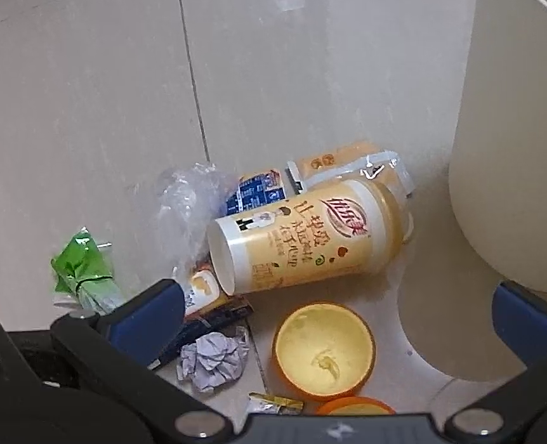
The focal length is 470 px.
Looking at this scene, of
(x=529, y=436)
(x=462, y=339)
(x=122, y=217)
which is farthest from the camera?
(x=122, y=217)

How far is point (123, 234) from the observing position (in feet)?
1.236

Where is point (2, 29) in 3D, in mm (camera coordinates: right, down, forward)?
(-412, -263, 560)

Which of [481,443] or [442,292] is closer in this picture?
[481,443]

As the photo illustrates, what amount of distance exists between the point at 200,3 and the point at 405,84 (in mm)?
279

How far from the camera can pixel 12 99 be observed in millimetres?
478

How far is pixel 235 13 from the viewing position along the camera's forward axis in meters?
0.506

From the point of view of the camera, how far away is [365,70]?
43.8 centimetres

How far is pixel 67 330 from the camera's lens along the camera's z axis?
9.1 cm

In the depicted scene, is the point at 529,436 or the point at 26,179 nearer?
the point at 529,436

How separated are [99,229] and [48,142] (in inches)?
5.22

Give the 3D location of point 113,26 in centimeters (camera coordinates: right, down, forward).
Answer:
(-20.7, -23.5, 52.1)

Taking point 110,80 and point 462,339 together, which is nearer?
point 462,339

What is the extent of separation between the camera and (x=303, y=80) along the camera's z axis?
440 mm

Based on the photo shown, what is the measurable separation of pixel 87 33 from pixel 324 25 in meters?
0.300

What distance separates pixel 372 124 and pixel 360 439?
0.373 metres

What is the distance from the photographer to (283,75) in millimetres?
447

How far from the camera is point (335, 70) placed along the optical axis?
44.4 centimetres

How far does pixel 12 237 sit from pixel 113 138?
5.44 inches

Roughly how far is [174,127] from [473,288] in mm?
298

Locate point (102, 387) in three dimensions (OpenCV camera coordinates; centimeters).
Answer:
(-3.1, 3.0, 7.6)

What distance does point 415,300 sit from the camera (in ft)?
1.046

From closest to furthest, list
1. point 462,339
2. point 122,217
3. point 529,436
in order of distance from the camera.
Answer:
point 529,436 → point 462,339 → point 122,217
